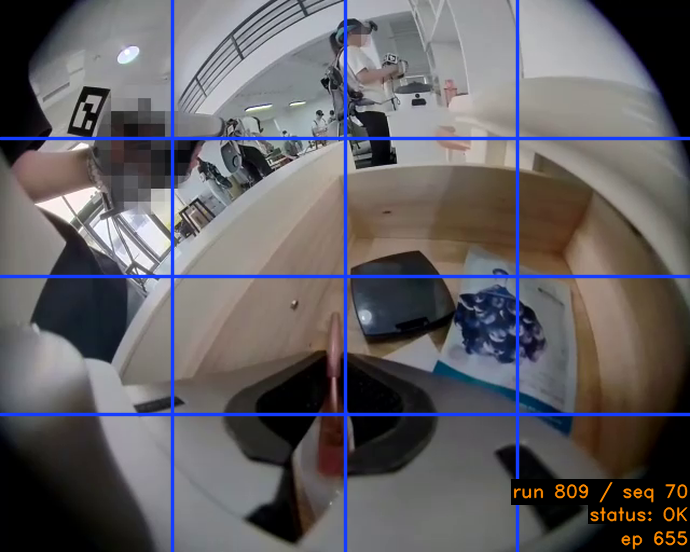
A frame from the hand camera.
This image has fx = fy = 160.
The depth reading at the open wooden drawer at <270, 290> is 8.4 cm.
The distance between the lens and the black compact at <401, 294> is 11.0 cm.
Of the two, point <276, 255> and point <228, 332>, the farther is point <276, 255>.
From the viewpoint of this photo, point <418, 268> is 11.9 cm away.
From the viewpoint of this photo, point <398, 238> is 16.6 cm away.
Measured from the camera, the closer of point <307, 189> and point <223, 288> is point <223, 288>.
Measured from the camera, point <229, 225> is 6.6 cm away.
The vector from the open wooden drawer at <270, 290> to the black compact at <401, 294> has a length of 8.6 cm.
